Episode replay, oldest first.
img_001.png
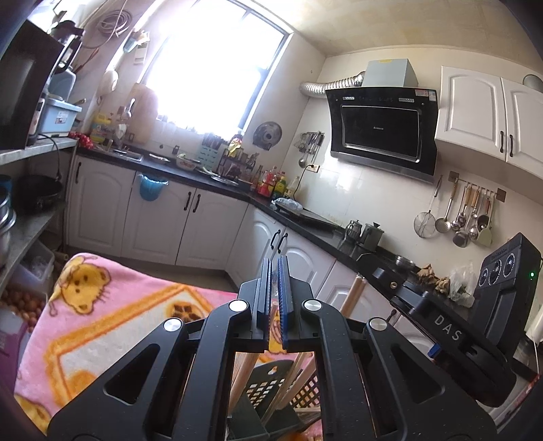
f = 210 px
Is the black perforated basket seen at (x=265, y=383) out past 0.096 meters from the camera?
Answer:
Yes.
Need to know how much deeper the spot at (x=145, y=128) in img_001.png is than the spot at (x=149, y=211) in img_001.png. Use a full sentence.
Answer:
Along the viewing axis, the spot at (x=145, y=128) in img_001.png lies beyond the spot at (x=149, y=211) in img_001.png by 0.23 meters.
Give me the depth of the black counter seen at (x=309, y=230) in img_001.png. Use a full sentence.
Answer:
The distance from the camera to the black counter seen at (x=309, y=230) in img_001.png is 1.06 meters.
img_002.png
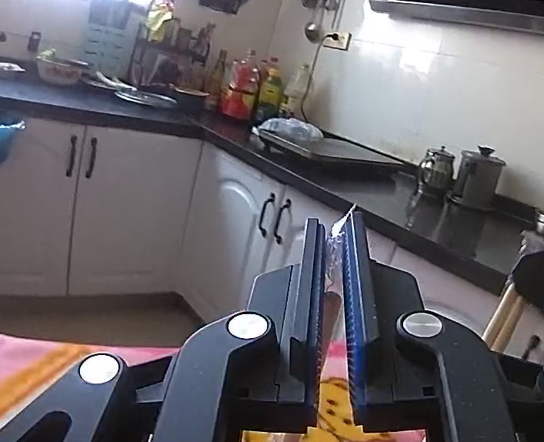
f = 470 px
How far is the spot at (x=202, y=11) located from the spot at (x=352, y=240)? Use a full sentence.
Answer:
The spot at (x=352, y=240) lies at a distance from the spot at (x=202, y=11) of about 2.04 meters.
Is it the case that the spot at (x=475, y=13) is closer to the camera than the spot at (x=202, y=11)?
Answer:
Yes.
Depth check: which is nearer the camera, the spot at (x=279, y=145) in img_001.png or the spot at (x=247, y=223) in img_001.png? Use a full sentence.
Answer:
Measured from the camera, the closer of the spot at (x=279, y=145) in img_001.png and the spot at (x=247, y=223) in img_001.png is the spot at (x=247, y=223) in img_001.png.
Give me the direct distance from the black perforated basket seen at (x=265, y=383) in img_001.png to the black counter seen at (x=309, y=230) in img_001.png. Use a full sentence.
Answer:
The black perforated basket seen at (x=265, y=383) in img_001.png and the black counter seen at (x=309, y=230) in img_001.png are 0.89 meters apart.
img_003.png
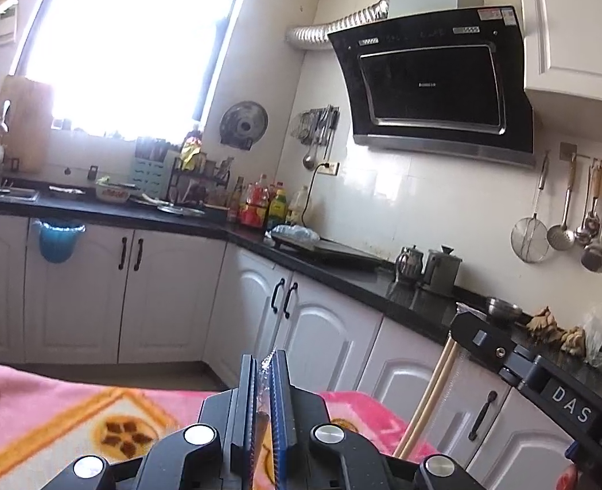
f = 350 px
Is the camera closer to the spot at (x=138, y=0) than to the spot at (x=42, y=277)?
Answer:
No.
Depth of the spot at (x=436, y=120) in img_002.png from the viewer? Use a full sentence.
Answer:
The spot at (x=436, y=120) in img_002.png sits 1.50 meters from the camera.
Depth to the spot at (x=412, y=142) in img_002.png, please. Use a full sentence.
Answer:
From where the picture was taken, the spot at (x=412, y=142) in img_002.png is about 1.59 meters away.
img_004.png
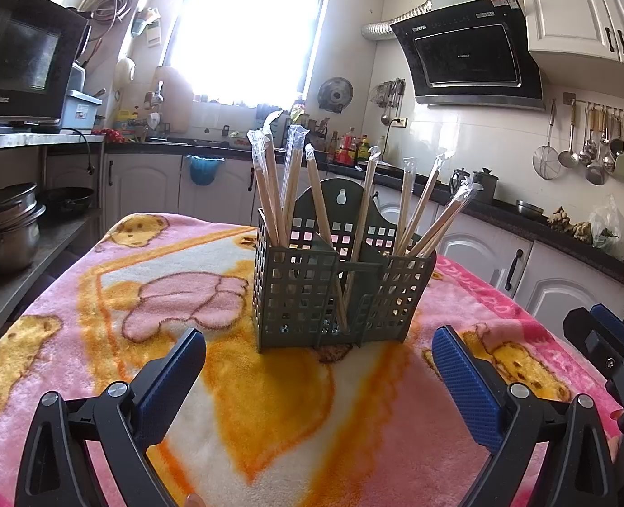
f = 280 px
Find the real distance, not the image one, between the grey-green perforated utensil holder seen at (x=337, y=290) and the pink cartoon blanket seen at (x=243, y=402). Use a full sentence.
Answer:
The vector from the grey-green perforated utensil holder seen at (x=337, y=290) to the pink cartoon blanket seen at (x=243, y=402) has a length of 0.13 meters.
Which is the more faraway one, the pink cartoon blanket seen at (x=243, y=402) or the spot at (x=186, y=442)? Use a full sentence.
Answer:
Of the pink cartoon blanket seen at (x=243, y=402) and the spot at (x=186, y=442), the one with the larger depth is the pink cartoon blanket seen at (x=243, y=402).
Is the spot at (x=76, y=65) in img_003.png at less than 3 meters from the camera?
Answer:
Yes.
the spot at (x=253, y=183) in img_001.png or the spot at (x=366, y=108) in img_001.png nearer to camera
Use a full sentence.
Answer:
Of the spot at (x=253, y=183) in img_001.png and the spot at (x=366, y=108) in img_001.png, the shallower in depth is the spot at (x=366, y=108) in img_001.png.
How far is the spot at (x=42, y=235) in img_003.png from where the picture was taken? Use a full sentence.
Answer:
The distance from the camera to the spot at (x=42, y=235) in img_003.png is 0.94 meters.
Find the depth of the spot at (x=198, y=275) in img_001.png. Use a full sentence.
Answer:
The spot at (x=198, y=275) in img_001.png has a depth from the camera of 1.46 meters.
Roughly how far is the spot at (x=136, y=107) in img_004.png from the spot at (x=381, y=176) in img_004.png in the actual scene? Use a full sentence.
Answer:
distance from the spot at (x=136, y=107) in img_004.png to the spot at (x=381, y=176) in img_004.png is roughly 1.60 meters
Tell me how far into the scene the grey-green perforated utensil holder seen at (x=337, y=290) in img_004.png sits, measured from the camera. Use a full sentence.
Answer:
The grey-green perforated utensil holder seen at (x=337, y=290) in img_004.png is at a depth of 0.26 meters.
